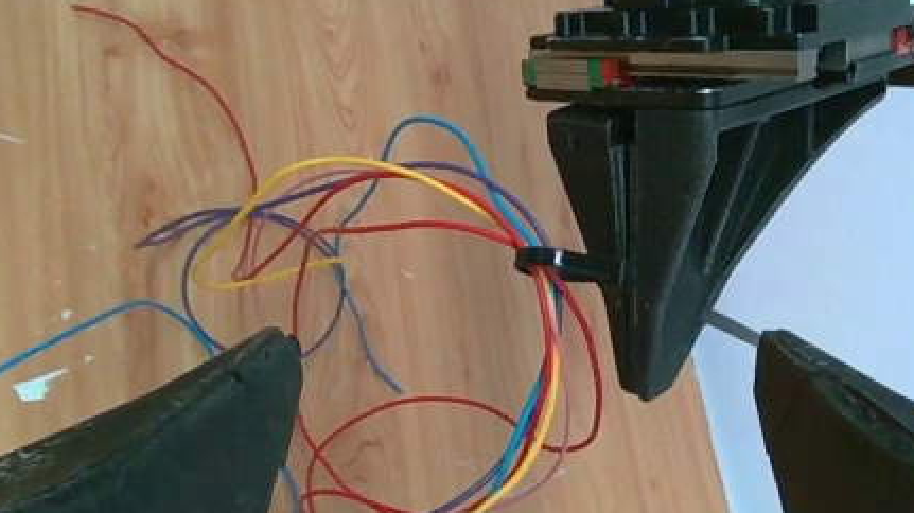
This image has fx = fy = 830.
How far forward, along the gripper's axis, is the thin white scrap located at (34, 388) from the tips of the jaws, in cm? Around 6.1 centimetres
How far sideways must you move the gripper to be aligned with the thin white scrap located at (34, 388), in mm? Left by 163 millimetres
